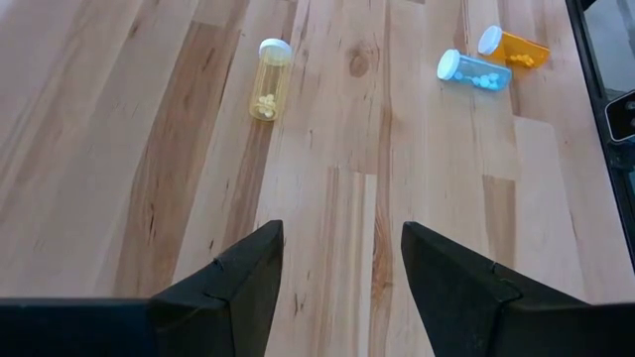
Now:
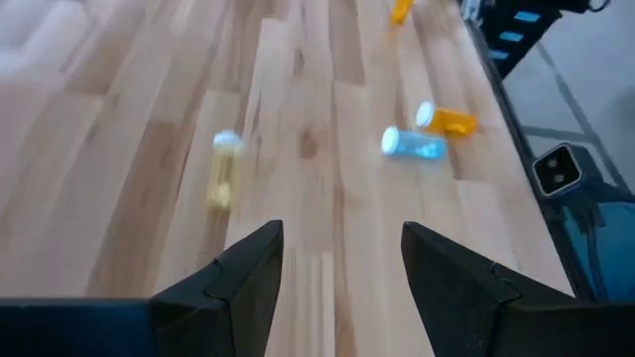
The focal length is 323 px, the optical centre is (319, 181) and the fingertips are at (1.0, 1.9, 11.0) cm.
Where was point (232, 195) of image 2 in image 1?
[276, 107]
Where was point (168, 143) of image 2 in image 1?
[212, 46]
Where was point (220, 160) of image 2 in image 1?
[265, 70]
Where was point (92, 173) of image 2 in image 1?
[136, 69]
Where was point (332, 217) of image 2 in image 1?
[378, 139]
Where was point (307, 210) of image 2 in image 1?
[352, 130]
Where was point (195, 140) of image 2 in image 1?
[240, 46]
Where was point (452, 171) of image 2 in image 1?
[512, 106]
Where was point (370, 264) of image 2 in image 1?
[414, 191]
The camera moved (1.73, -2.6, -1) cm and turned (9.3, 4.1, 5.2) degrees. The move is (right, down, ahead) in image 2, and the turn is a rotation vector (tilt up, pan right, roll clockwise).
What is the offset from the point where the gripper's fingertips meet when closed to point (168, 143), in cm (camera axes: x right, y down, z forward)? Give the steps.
Same point in image 1: (212, 46)
Lens distortion: small
With the camera's turn undone = (212, 46) rotated by (-9.3, -4.1, -5.2) degrees = (182, 112)
Disparity in y = 112 - 143 = -31 px
Pixels from centre = 112 - 181 = -69 px
Depth = (focal length * move down - pixels from centre * move ahead) / disparity = (323 * (-2.6) - (-69) * (-1)) / (-31) = (-839.8 - 69) / (-31) = -908.8 / (-31) = 29.3 cm
Right of the camera ~ -13.9 cm
Down from the camera ~ -3.5 cm
From the fingertips = (right, down, depth) - fingertips = (-13.9, -3.5, 29.3) - (1.0, 1.9, 11.0) = (-14.9, -5.4, 18.3) cm
Between the fingers? no
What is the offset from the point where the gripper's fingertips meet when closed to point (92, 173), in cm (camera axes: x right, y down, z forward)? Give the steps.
Same point in image 1: (136, 69)
Lens distortion: small
With the camera's turn undone = (136, 69) rotated by (-9.3, -4.1, -5.2) degrees = (105, 139)
Disparity in y = 139 - 173 = -34 px
Pixels from centre = 139 - 181 = -42 px
Depth = (focal length * move down - pixels from centre * move ahead) / disparity = (323 * (-2.6) - (-42) * (-1)) / (-34) = (-839.8 - 42) / (-34) = -881.8 / (-34) = 25.9 cm
Right of the camera ~ -18.5 cm
Down from the camera ~ -0.7 cm
From the fingertips = (right, down, depth) - fingertips = (-18.5, -0.7, 25.9) - (1.0, 1.9, 11.0) = (-19.5, -2.6, 14.9) cm
Between the fingers? no
